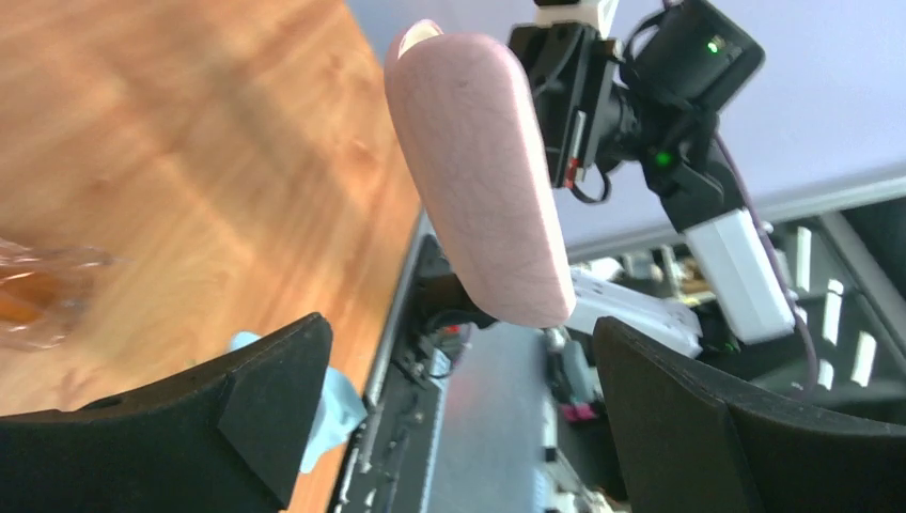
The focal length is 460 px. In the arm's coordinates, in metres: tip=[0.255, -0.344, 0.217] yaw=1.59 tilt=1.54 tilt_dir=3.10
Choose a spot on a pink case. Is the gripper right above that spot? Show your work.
Pink case: pixel (454, 75)
Where the gripper would land: (99, 407)
Error right in the picture: about -0.030 m (measured in the arm's xy plane; from this camera angle, the point appears right of the landing spot)
Error up in the picture: about 0.087 m
Picture right, in the arm's axes = (cos(yaw), sin(yaw)) = (cos(1.59), sin(1.59)) = (-0.019, 1.000)
Picture up, in the arm's axes = (-sin(yaw), cos(yaw)) = (-1.000, -0.019)
Move = error right * picture right + error up * picture up = -0.030 * (-0.019, 1.000) + 0.087 * (-1.000, -0.019) = (-0.086, -0.032) m
Goal = tip + move = (0.255, -0.344) + (-0.086, -0.032) = (0.169, -0.376) m
Distance to move = sqrt((-0.086)^2 + (-0.032)^2) = 0.092 m
Lined up (within 0.02 m)? 0.092 >= 0.02, so no
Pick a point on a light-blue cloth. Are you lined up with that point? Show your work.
Light-blue cloth: pixel (341, 414)
Where the gripper would land: (99, 407)
Error right in the picture: about 0.170 m
Error up in the picture: about 0.045 m
Picture right, in the arm's axes = (cos(yaw), sin(yaw)) = (cos(1.59), sin(1.59)) = (-0.019, 1.000)
Picture up, in the arm's axes = (-sin(yaw), cos(yaw)) = (-1.000, -0.019)
Move = error right * picture right + error up * picture up = 0.170 * (-0.019, 1.000) + 0.045 * (-1.000, -0.019) = (-0.048, 0.169) m
Goal = tip + move = (0.255, -0.344) + (-0.048, 0.169) = (0.207, -0.175) m
Distance to move = sqrt((-0.048)^2 + 0.169^2) = 0.176 m
Lined up (within 0.02 m)? 0.176 >= 0.02, so no
